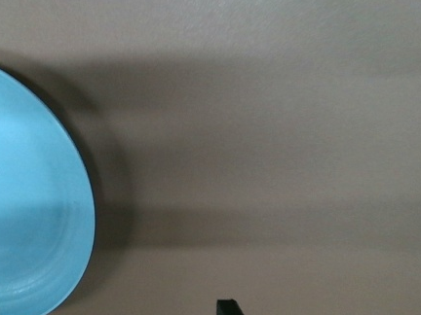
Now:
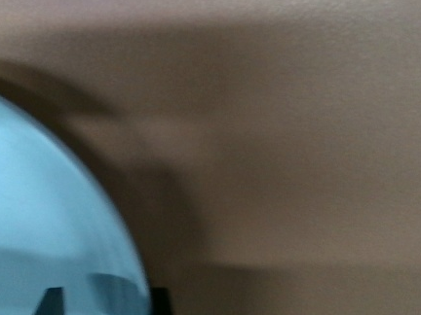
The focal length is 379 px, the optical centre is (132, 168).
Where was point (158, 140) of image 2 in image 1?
[88, 97]
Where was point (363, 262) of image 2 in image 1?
[209, 166]
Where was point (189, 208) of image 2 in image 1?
[109, 139]
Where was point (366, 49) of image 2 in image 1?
[195, 42]
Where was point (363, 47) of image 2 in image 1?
[193, 41]
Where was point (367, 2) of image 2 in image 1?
[192, 17]
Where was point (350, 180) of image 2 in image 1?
[196, 116]
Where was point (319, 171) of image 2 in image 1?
[179, 111]
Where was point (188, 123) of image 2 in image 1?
[105, 86]
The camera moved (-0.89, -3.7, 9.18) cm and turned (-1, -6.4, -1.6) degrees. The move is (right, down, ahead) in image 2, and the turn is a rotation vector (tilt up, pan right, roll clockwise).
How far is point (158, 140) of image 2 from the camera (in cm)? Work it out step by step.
Match in image 1: (88, 97)
Lens distortion: small
With the camera's turn undone = (88, 97) rotated by (1, 6.4, 1.6) degrees = (133, 90)
Parallax in y = 90 − 140 = -50 px
Pixels from centre = 90 − 168 = -78 px
Depth = (focal length × move down − pixels from centre × move ahead) ÷ parallax = (379 × (-3.7) − (-78) × 9.18) ÷ (-50) = (-1402.3 − (-716.04)) ÷ (-50) = -686.26 ÷ (-50) = 13.7 cm
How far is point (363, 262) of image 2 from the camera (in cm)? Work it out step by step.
Match in image 1: (209, 166)
Lens distortion: small
With the camera's turn undone = (209, 166) rotated by (1, 6.4, 1.6) degrees = (254, 162)
Parallax in x = 254 − 363 = -109 px
Pixels from centre = 254 − 132 = 122 px
Depth = (focal length × move right − pixels from centre × move ahead) ÷ parallax = (379 × (-0.89) − 122 × 9.18) ÷ (-109) = (-337.31 − 1119.96) ÷ (-109) = -1457.27 ÷ (-109) = 13.4 cm
